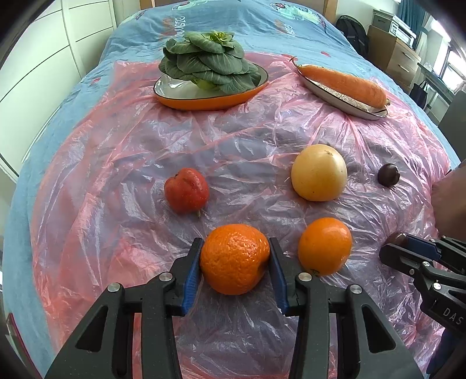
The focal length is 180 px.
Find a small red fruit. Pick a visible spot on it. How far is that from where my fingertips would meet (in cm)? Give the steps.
Where the fingertips would meet: at (233, 243), depth ≈ 13.1 cm
Small red fruit: at (186, 190), depth ≈ 12.1 cm
Ahead = object depth - fingertip depth = 12.1 - 13.1 = -1.0 cm
Right of the fingertips ≈ -3.2 cm
Down from the fingertips ≈ -3.9 cm
Distance = √(ahead² + right² + down²) = √((-1.0)² + (-3.2)² + (-3.9)²) = 5.1 cm
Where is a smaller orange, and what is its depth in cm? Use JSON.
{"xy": [324, 247], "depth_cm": 9.9}
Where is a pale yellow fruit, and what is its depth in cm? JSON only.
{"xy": [319, 173], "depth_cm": 12.6}
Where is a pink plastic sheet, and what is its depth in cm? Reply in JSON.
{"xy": [104, 224], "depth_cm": 11.3}
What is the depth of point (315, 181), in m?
0.128
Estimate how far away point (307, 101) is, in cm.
20.3
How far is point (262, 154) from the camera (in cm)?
15.5
